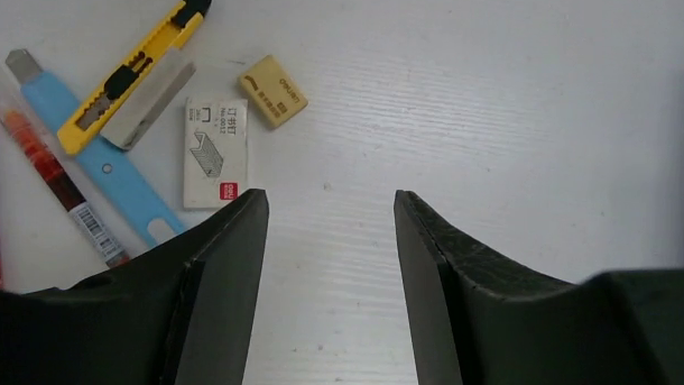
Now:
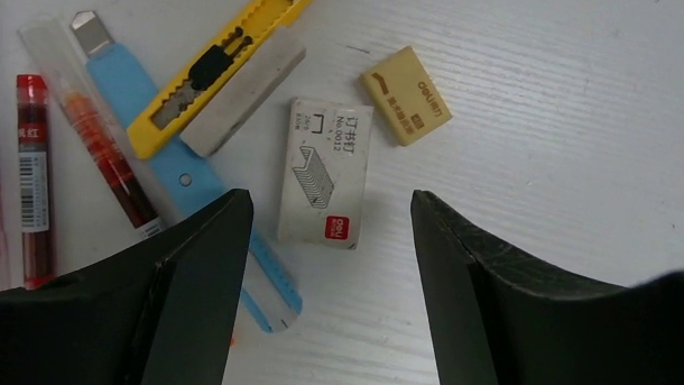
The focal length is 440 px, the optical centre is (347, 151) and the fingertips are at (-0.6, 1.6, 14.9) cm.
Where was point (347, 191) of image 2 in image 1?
[233, 163]
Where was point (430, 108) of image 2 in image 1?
[290, 97]
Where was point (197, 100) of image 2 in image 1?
[112, 106]
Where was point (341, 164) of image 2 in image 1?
[227, 143]
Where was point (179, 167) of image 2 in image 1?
[102, 159]
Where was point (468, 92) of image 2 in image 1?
[321, 86]
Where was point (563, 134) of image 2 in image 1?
[397, 110]
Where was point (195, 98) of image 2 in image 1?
[110, 105]
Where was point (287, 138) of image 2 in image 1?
[184, 128]
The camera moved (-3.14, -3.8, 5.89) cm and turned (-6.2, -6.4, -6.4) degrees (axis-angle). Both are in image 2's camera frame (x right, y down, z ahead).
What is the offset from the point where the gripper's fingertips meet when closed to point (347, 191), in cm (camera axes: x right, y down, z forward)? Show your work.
Same point in image 1: (233, 163)
Lens distortion: small
Corrected for the turn = (233, 163) rotated by (6.2, 6.4, 6.4) degrees = (286, 106)
Shift in y = 106 − 191 = -85 px
Pixels from centre = 106 − 151 = -45 px
Depth = (focal length × move down − pixels from centre × move ahead) ÷ shift = (440 × (-3.8) − (-45) × 5.89) ÷ (-85) = (-1672 − (-265.05)) ÷ (-85) = -1406.95 ÷ (-85) = 16.6 cm
Right of the camera = (x − centre x) × depth ÷ focal length = (347 − 347) × 16.6 ÷ 440 = 0.0 cm
Down from the camera = (y − centre y) × depth ÷ focal length = (191 − 151) × 16.6 ÷ 440 = 1.5 cm
From the fingertips = (right, down, depth) − fingertips = (0.0, 1.5, 16.6) − (-0.6, 1.6, 14.9) = (0.6, -0.1, 1.7) cm
If I closed now, would that point be between the fingertips? maybe
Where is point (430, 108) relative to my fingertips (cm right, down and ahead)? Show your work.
Same point in image 1: (290, 97)
Lens distortion: small
Corrected for the turn = (290, 97) rotated by (6.2, 6.4, 6.4) degrees = (348, 45)
Shift in x = 348 − 430 = -82 px
Pixels from centre = 348 − 347 = 1 px
Depth = (focal length × move right − pixels from centre × move ahead) ÷ shift = (440 × (-3.14) − 1 × 5.89) ÷ (-82) = (-1381.6 − 5.89) ÷ (-82) = -1387.49 ÷ (-82) = 16.9 cm
Right of the camera = (x − centre x) × depth ÷ focal length = (430 − 347) × 16.9 ÷ 440 = 3.2 cm
Down from the camera = (y − centre y) × depth ÷ focal length = (108 − 151) × 16.9 ÷ 440 = -1.7 cm
From the fingertips = (right, down, depth) − fingertips = (3.2, -1.7, 16.9) − (-0.6, 1.6, 14.9) = (3.8, -3.3, 2.0) cm
If I closed now, would that point be between the fingertips? no
